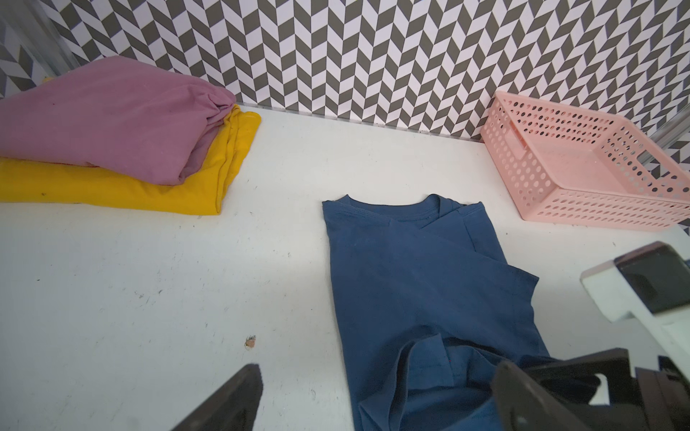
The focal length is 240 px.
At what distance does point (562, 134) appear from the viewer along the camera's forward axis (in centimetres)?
54.6

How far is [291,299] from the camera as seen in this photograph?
0.875 ft

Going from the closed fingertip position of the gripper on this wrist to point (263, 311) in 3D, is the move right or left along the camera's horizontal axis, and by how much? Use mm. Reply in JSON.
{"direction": "left", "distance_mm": 102}

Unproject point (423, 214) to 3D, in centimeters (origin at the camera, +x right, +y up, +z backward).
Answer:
(9.9, 1.8, -37.3)

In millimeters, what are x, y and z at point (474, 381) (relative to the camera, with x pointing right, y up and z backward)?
(115, -145, -243)

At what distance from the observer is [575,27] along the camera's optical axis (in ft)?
1.329

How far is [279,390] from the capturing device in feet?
0.722

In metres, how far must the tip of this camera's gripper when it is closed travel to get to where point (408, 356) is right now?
0.166

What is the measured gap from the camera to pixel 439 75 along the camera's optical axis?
1.472 ft

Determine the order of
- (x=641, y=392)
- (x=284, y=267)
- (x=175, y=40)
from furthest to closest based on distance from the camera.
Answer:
(x=175, y=40)
(x=284, y=267)
(x=641, y=392)

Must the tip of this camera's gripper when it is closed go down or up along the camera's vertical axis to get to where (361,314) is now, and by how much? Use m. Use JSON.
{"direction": "down", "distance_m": 0.040}

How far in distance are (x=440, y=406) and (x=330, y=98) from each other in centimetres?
47.6

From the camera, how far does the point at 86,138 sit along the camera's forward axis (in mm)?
255

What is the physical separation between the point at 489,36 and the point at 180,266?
55.8 cm

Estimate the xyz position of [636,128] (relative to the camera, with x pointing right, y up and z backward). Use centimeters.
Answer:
(58.8, 20.0, -51.2)

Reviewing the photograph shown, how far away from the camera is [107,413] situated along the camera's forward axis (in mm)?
192

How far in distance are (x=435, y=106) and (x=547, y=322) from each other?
0.398 metres

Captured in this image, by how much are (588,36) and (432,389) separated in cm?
58.7

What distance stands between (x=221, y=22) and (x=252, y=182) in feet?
0.809

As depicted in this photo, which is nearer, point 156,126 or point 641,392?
point 641,392

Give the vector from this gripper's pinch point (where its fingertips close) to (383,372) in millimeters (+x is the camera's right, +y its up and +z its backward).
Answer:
(23, -84, -142)

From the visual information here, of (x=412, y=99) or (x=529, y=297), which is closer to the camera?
(x=529, y=297)

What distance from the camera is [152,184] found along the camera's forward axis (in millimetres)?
274

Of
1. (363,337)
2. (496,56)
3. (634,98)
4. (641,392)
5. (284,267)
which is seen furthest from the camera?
(634,98)

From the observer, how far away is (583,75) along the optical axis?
465 millimetres

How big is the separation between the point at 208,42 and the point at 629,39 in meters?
0.716

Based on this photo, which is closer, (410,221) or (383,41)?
(410,221)
